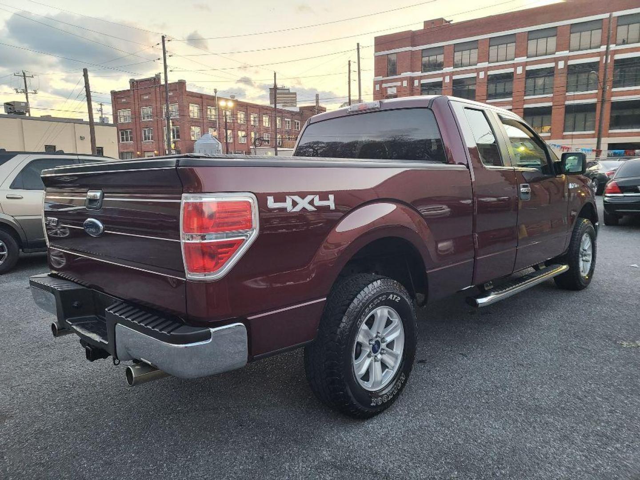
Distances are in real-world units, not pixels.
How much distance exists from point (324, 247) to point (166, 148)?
61.7m

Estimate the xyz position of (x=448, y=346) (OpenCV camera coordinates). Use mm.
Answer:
(1096, 910, 3742)

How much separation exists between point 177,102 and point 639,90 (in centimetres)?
5218

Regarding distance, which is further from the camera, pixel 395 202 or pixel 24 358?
pixel 24 358

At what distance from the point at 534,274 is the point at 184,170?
3.68 metres

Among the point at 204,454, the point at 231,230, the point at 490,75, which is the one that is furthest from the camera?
the point at 490,75

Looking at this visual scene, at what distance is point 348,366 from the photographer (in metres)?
2.43

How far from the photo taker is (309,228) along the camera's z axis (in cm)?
221

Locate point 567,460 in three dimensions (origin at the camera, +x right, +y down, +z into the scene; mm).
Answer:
(1265, 1126, 2234)

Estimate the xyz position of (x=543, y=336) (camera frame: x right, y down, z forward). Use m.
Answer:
(1.99, 0.86, 3.90)

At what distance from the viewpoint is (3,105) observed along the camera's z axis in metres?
40.6

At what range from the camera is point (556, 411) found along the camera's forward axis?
8.79ft

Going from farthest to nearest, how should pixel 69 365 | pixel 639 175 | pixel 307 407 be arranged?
1. pixel 639 175
2. pixel 69 365
3. pixel 307 407

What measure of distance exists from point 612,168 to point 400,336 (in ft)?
63.1

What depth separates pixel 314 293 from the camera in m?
2.30

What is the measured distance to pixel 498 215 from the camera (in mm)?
3588

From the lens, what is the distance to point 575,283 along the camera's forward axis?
517cm

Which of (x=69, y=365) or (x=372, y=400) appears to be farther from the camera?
(x=69, y=365)

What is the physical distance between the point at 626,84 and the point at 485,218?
4947 centimetres

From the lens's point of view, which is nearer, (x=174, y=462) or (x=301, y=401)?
(x=174, y=462)

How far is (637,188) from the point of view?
9.99 metres

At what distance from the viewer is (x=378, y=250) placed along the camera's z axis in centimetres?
287

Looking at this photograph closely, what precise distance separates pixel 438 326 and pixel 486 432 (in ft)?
5.82
